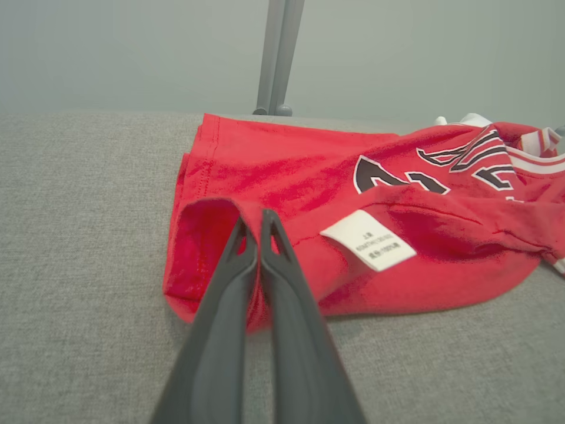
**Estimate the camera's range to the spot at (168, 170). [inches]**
8.8 in

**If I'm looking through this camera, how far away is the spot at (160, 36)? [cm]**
50.9 cm

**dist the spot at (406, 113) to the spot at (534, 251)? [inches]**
26.4 in

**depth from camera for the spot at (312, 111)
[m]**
0.716 m

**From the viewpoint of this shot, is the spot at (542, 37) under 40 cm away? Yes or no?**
no

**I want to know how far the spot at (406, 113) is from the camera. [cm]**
79.2 cm

